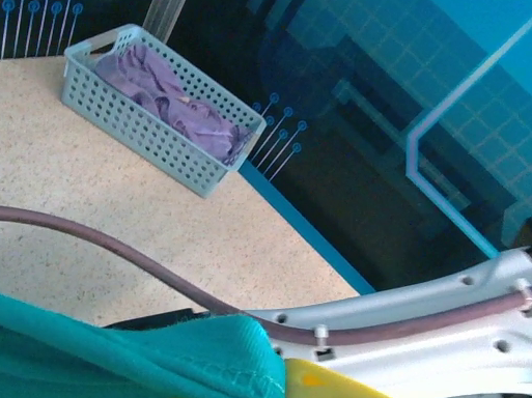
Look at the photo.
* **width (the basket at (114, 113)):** 0.295 meters
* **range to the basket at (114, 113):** 0.599 meters
